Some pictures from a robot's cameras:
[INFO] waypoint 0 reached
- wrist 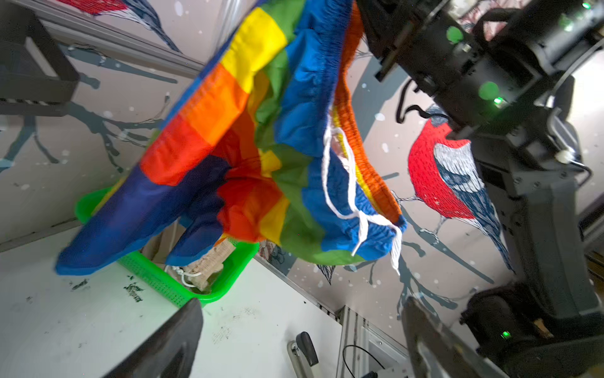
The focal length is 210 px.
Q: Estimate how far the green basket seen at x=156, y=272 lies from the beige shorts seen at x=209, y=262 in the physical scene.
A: 13.0 centimetres
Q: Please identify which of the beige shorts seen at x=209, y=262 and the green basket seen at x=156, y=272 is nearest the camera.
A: the green basket
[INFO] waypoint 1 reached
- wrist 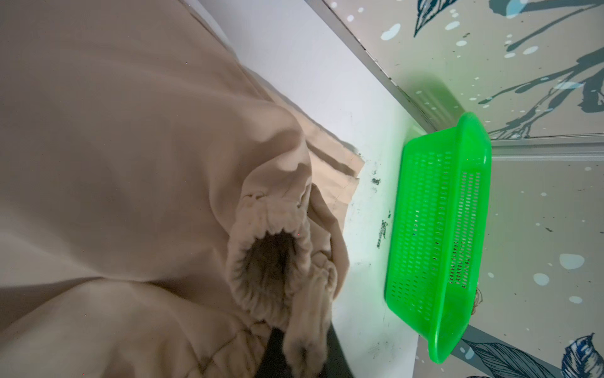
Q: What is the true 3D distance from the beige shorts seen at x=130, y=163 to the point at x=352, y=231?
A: 26.8 centimetres
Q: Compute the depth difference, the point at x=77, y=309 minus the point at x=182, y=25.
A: -3.0 centimetres
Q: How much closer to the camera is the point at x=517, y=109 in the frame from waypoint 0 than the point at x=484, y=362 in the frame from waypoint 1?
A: 30.5 centimetres
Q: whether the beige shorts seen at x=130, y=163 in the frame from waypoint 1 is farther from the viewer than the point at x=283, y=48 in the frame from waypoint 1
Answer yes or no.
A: no
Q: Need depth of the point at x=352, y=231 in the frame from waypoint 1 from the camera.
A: 31.4 centimetres
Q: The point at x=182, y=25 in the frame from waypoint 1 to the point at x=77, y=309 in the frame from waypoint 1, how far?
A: 17.8 centimetres
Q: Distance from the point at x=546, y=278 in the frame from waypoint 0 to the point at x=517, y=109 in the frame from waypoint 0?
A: 18.3 centimetres
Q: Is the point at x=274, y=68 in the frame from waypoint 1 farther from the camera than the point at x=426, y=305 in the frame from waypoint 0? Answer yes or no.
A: no
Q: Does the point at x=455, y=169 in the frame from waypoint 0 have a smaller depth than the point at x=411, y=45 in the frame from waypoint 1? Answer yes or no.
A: no
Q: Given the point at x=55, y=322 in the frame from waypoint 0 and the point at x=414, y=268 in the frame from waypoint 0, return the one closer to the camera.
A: the point at x=55, y=322 in the frame from waypoint 0
